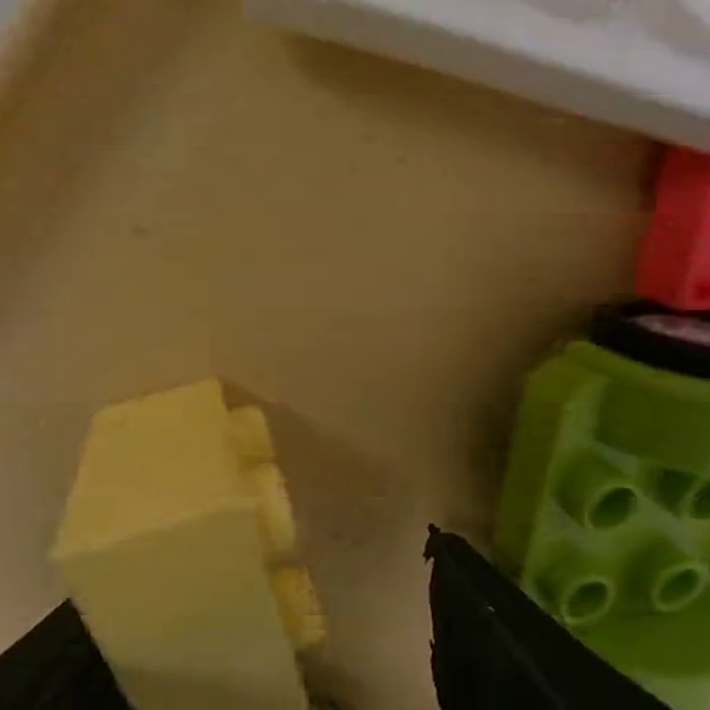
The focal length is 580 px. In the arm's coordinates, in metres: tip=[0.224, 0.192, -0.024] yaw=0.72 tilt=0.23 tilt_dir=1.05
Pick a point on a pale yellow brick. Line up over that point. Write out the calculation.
Pale yellow brick: at (170, 490)
Spot straight below the gripper: (287, 546)
Error right in the picture ≈ -0.018 m
Error up in the picture ≈ 0.033 m
Picture right, in the arm's axes = (cos(yaw), sin(yaw)) = (cos(0.72), sin(0.72)) = (0.752, 0.659)
Picture up, in the arm's axes = (-sin(yaw), cos(yaw)) = (-0.659, 0.752)
Move = error right · picture right + error up · picture up = -0.018 · (0.752, 0.659) + 0.033 · (-0.659, 0.752) = (-0.035, 0.013) m
New position = tip + move = (0.224, 0.192) + (-0.035, 0.013) = (0.189, 0.205) m
Length of the move = √((-0.035)² + 0.013²) = 0.037 m
Lined up already (within 0.02 m)? 0.037 ≥ 0.02, so no
